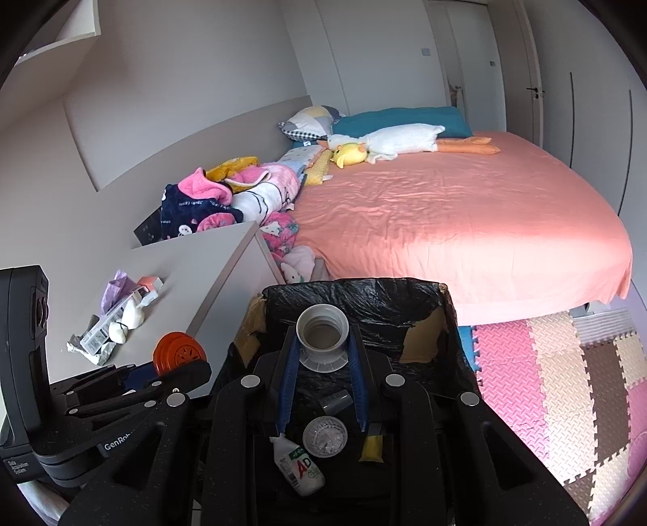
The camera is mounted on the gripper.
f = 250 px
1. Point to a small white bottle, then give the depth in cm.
(299, 469), 32.5 centimeters
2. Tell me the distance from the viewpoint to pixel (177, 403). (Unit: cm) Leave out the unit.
6.1
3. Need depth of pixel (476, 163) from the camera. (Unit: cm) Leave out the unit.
103.8
